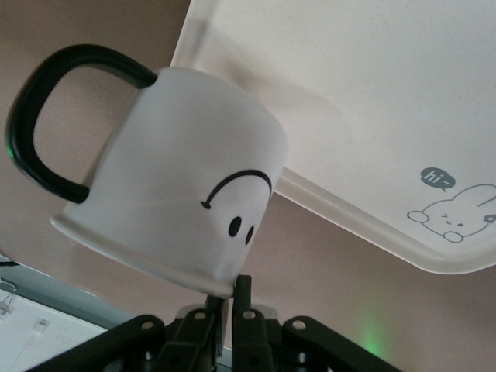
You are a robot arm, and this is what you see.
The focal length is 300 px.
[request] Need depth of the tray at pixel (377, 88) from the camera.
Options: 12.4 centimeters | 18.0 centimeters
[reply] 18.0 centimeters
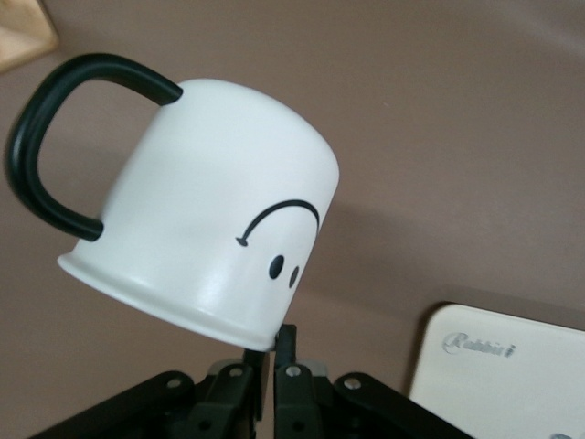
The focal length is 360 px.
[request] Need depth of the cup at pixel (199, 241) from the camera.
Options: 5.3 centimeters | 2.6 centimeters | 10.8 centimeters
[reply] 10.8 centimeters
